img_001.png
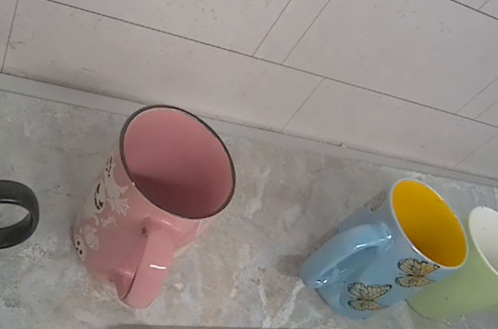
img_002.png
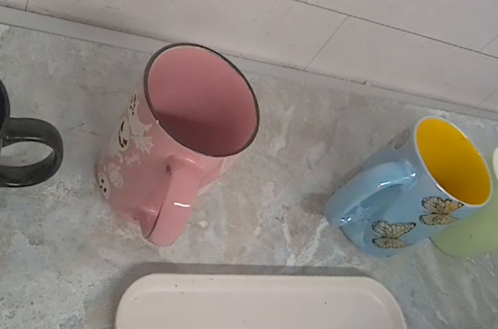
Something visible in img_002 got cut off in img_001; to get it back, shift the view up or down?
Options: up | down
down
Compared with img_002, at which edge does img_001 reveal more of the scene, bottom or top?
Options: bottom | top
top
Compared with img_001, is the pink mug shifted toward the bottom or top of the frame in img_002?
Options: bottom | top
top
